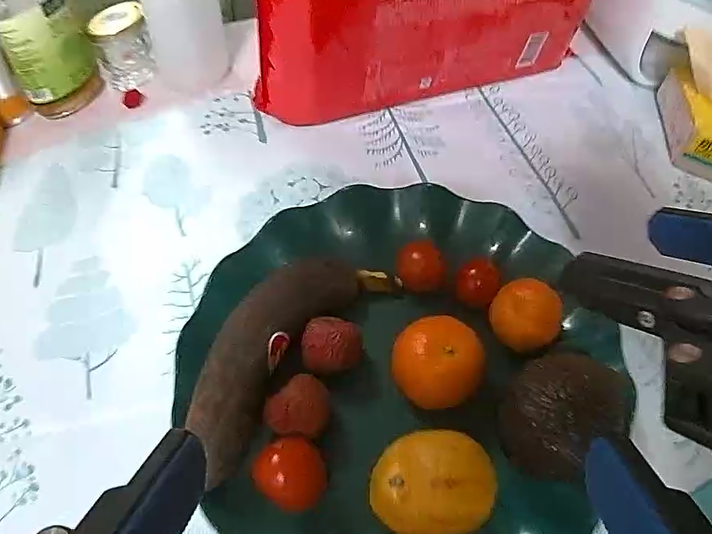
i need the depth for the orange at (436, 363)
A rough figure will do.
Around 23 centimeters.
I'm wondering whether the orange at (436, 363) is less wide than 10 centimeters. Answer yes or no.
Yes.
